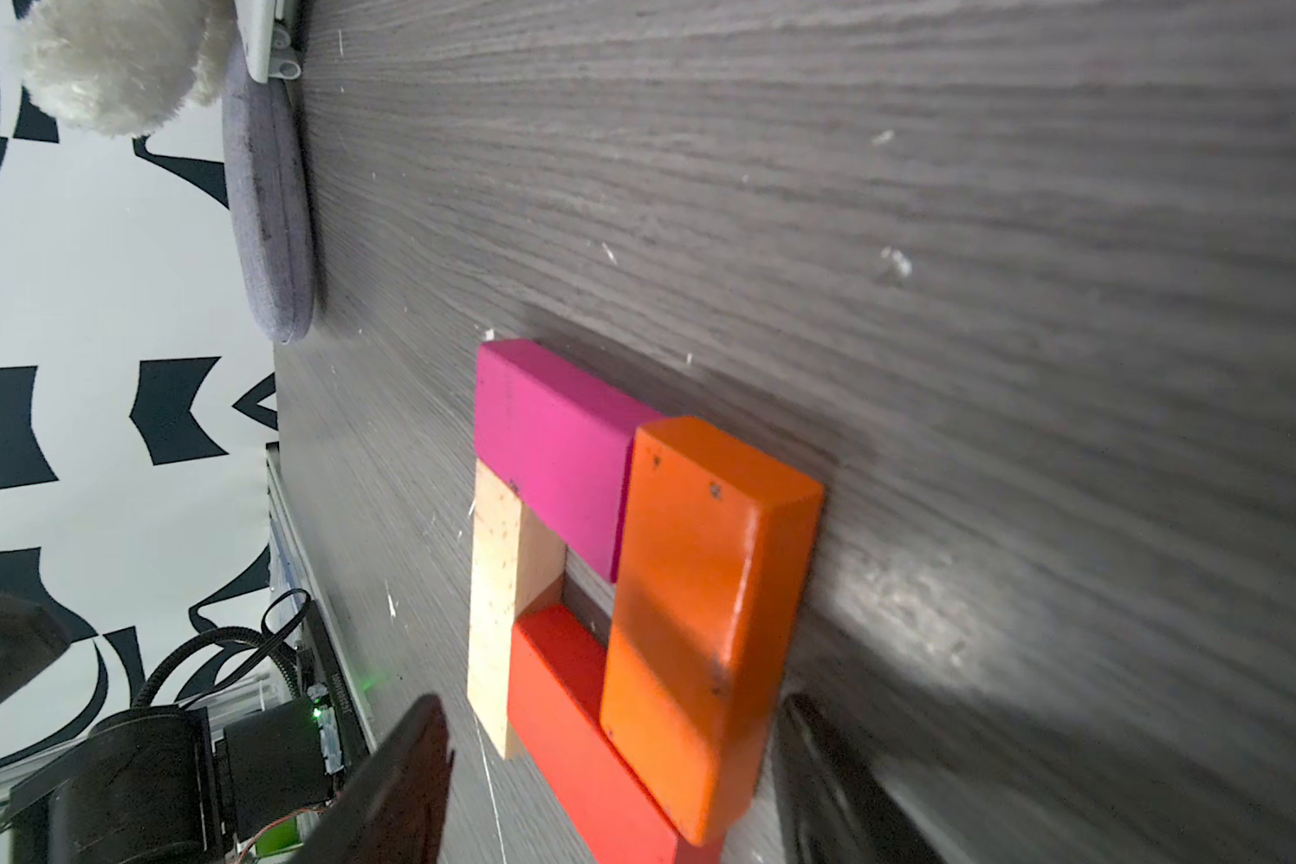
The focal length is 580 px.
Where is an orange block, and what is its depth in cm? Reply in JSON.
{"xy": [718, 512], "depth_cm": 8.5}
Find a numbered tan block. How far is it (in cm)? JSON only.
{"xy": [516, 545], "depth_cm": 13.9}
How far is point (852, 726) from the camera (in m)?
0.087
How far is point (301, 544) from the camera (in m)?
0.489
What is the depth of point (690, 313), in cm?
10.5
